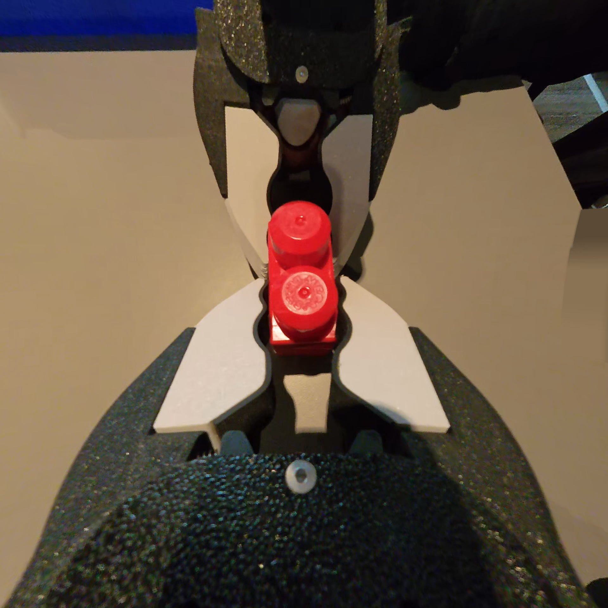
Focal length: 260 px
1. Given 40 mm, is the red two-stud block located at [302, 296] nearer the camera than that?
No
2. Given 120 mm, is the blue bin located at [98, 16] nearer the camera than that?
No
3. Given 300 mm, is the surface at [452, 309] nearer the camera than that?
Yes
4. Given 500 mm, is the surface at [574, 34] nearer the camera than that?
Yes
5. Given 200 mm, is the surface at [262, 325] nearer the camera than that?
Yes
